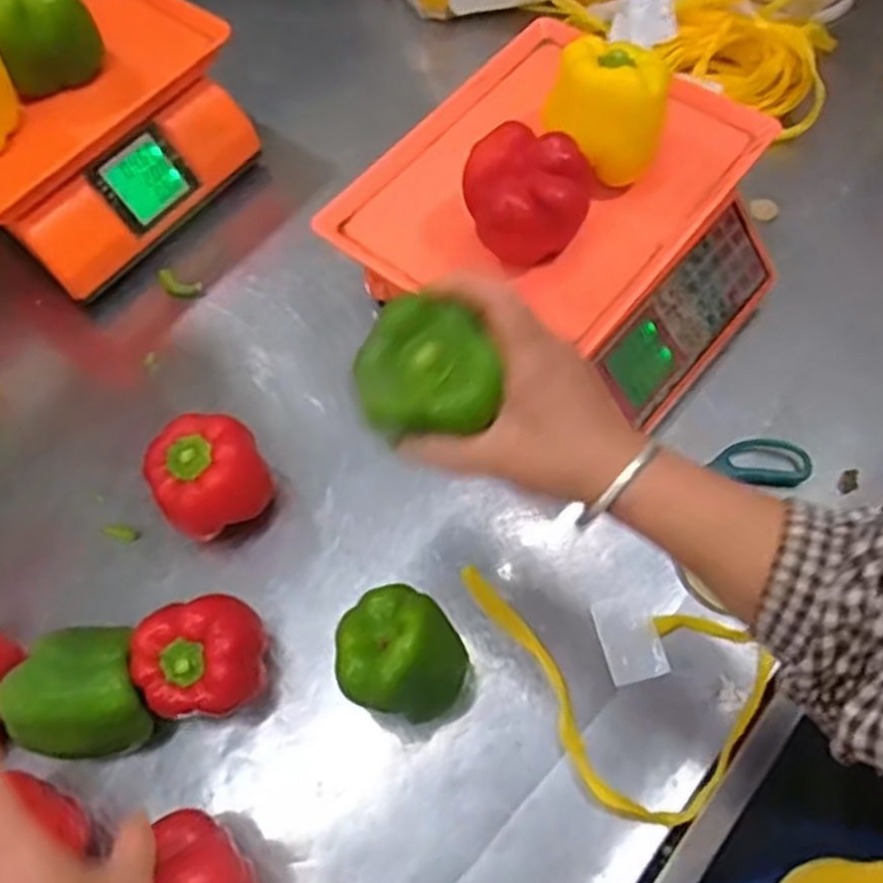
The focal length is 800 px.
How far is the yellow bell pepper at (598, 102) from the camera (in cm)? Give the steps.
Opposite edges: (644, 47), (602, 184)
Physical span ≈ 10.4 cm
Apparent span = √((644 - 602)² + (184 - 47)²) = 143 px
Distance = focal length · physical span / apparent span = 800 · 10.4 / 143 = 58.2 cm
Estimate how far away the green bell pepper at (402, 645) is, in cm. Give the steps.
Opposite edges: (405, 584), (405, 720)
Physical span ≈ 8.9 cm
Apparent span = 720 - 584 = 136 px
Distance = focal length · physical span / apparent span = 800 · 8.9 / 136 = 52.4 cm
